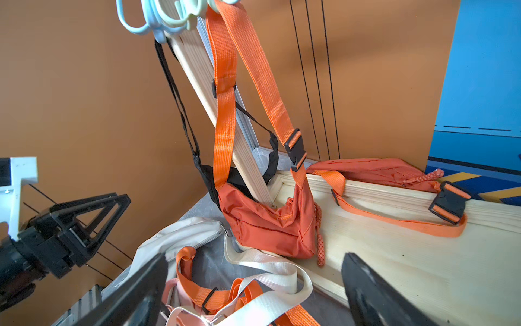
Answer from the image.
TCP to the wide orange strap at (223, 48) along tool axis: 214 mm
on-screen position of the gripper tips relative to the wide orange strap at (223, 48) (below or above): below
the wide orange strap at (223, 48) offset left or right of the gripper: 44 mm left
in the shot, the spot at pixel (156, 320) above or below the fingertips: below
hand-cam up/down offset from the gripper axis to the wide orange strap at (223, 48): 102 mm up
